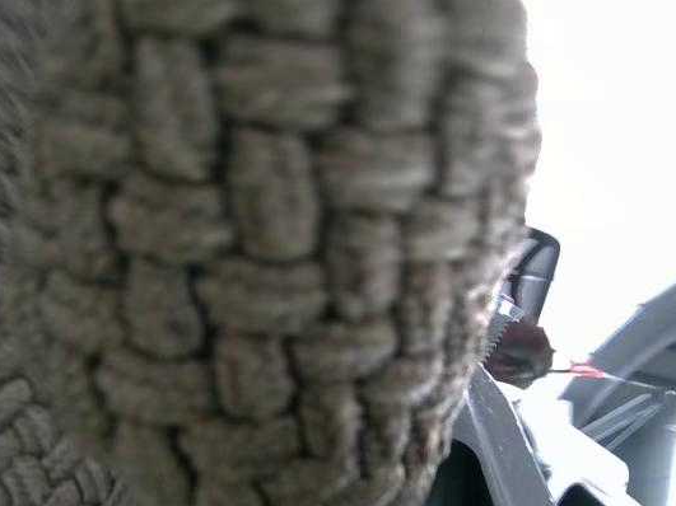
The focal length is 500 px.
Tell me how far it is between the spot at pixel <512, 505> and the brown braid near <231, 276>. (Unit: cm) Just about 4.5 cm.
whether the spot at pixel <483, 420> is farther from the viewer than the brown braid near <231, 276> Yes.
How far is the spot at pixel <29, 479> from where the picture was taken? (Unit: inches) That's 2.6 in.
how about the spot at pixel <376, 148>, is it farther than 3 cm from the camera Yes.
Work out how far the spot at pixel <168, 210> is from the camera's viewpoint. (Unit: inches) Its depth is about 1.9 in.
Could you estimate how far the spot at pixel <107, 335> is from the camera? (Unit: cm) Maybe 5.2 cm.
